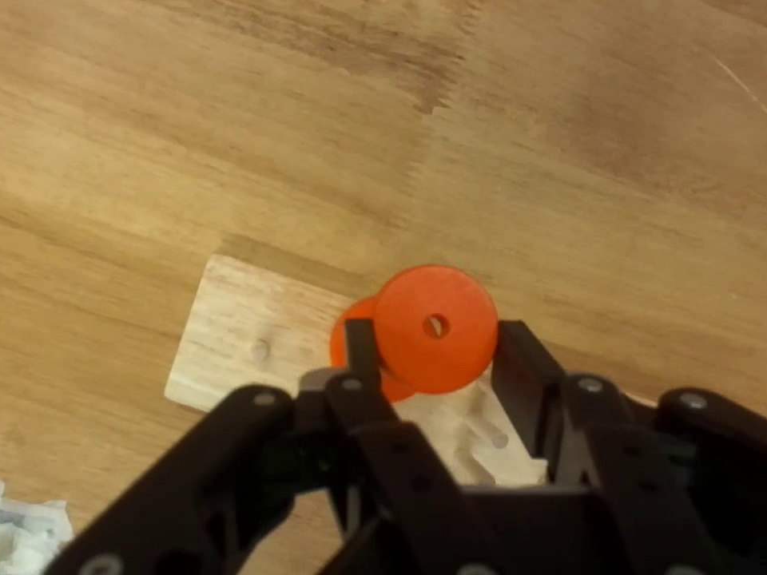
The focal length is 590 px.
The round orange disc at (437, 318) is approximately 0.033m in width.
The round orange disc at (437, 318) lies at roughly 0.166m from the camera.
